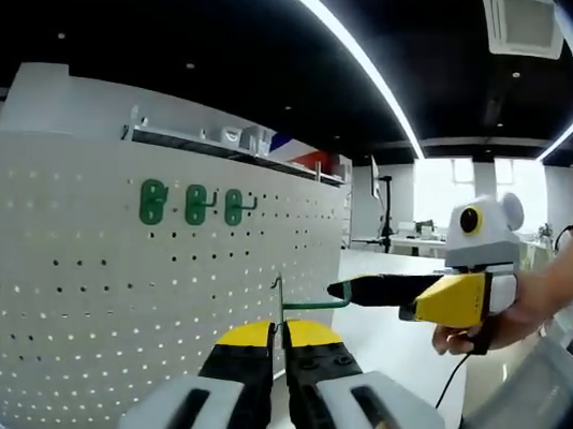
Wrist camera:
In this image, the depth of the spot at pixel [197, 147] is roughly two hundred forty-four centimetres.
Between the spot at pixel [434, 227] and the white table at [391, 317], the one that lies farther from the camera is the spot at pixel [434, 227].
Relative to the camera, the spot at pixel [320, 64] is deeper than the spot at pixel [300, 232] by one hundred ninety-three centimetres.
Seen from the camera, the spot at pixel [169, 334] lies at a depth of twenty-one centimetres.
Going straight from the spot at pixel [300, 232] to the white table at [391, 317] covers forty-eight centimetres.
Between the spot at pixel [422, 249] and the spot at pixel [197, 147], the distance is three hundred seventy-five centimetres.
